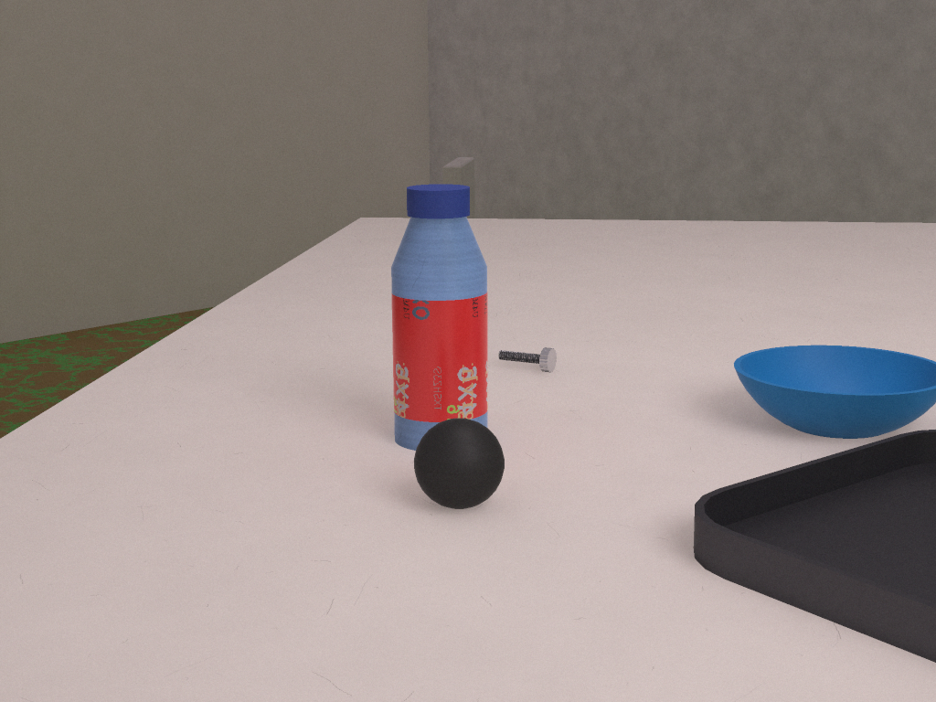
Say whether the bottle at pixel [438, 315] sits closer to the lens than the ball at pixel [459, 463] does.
no
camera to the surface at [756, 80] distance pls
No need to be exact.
The surface at [756, 80] sits about 385 centimetres away.
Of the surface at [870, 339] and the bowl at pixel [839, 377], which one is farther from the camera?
The surface at [870, 339] lies farther out.
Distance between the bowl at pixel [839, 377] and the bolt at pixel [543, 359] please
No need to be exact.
About 17 centimetres apart.
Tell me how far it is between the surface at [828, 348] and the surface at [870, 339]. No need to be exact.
Estimated: 17 centimetres.
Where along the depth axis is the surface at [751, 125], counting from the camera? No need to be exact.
The camera is 388 centimetres from the surface at [751, 125].
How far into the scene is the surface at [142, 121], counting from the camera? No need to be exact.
That's 398 centimetres.
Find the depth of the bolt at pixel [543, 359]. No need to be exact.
Close to 80 centimetres.
